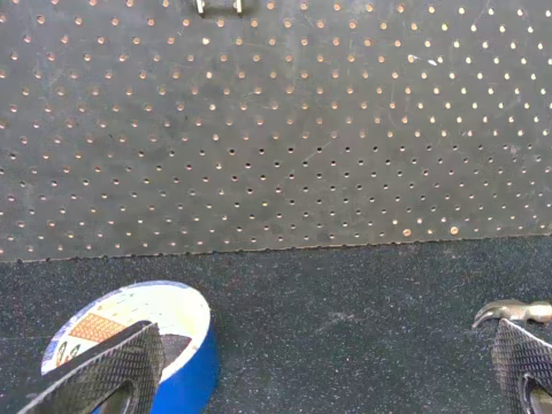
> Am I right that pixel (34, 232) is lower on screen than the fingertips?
no
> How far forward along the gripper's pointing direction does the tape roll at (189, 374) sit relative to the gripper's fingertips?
7.1 centimeters
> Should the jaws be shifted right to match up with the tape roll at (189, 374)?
no
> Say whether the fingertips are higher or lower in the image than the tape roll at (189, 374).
higher
